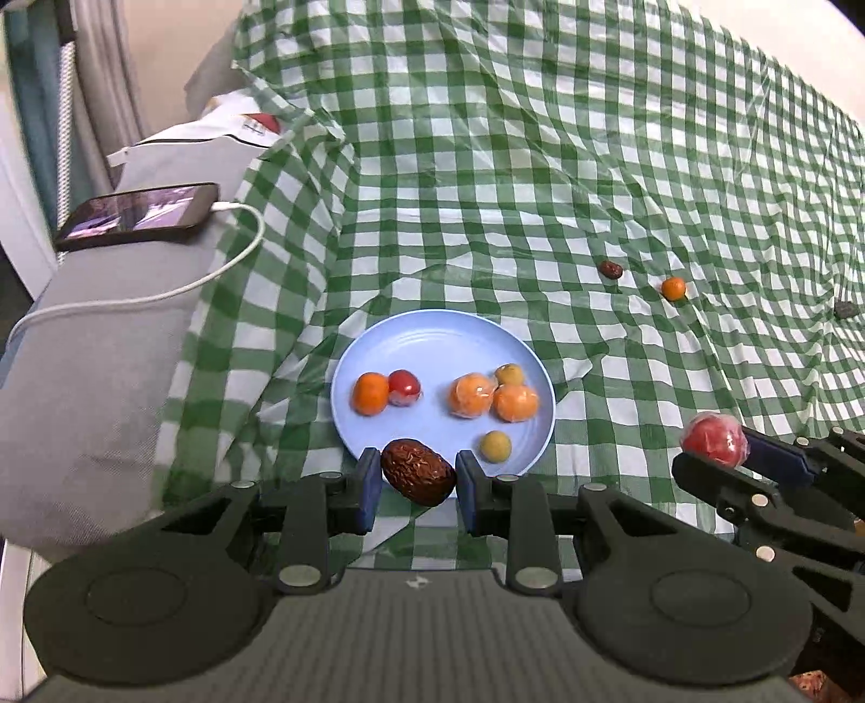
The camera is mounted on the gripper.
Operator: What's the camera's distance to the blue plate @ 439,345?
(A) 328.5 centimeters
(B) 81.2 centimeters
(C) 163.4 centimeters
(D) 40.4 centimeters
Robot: (D) 40.4 centimeters
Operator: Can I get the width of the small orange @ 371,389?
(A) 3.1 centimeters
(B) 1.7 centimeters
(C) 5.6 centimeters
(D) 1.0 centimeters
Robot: (A) 3.1 centimeters
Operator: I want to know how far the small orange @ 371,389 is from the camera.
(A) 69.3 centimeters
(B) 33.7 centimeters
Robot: (B) 33.7 centimeters
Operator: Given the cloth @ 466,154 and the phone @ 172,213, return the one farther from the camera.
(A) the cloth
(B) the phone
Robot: (A) the cloth
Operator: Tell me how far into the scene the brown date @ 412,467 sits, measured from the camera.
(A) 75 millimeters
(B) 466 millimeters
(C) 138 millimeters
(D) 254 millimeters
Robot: (C) 138 millimeters
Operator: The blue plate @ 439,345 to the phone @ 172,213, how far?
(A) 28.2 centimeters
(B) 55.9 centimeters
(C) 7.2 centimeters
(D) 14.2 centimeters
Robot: (A) 28.2 centimeters
